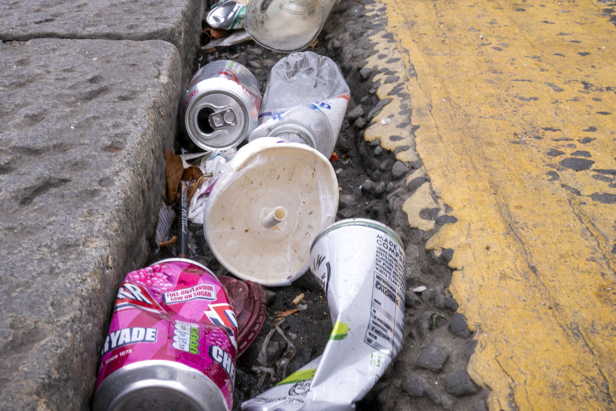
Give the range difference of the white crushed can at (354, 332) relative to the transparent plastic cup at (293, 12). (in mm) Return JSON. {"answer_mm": -345}
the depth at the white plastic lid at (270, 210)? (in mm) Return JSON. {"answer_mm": 434}
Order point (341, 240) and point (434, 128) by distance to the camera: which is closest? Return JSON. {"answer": "point (341, 240)"}
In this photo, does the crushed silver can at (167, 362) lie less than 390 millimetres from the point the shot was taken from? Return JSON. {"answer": true}
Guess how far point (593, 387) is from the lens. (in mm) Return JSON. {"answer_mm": 315}
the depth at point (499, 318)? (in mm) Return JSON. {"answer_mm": 351}
